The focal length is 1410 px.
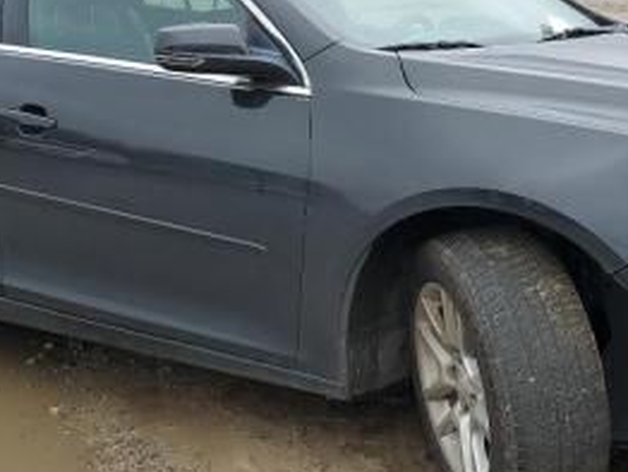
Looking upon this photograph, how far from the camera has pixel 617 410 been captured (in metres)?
3.54

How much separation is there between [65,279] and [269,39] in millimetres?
1062

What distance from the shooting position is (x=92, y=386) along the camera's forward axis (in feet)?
16.1

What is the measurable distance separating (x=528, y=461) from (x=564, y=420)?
13 cm

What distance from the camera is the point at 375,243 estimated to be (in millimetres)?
3667

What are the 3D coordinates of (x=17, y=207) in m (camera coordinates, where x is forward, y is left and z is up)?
(4.48, 0.93, 0.09)

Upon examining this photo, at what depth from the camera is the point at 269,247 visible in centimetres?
387

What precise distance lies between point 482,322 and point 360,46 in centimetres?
90

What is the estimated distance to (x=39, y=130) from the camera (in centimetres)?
436

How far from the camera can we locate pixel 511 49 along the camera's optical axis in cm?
403

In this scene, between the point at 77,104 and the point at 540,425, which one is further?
the point at 77,104

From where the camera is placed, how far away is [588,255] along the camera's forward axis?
133 inches

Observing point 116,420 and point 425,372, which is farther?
point 116,420

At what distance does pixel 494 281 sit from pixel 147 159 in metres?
1.18

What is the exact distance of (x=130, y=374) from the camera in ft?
16.4

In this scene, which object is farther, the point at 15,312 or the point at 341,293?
the point at 15,312

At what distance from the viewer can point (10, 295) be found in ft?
15.1

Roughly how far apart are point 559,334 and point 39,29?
2048 millimetres

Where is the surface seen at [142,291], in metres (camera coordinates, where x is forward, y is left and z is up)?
(4.21, 0.51, -0.16)

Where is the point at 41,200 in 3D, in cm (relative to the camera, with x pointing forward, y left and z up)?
(440, 84, 11)

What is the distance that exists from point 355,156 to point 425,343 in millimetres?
538
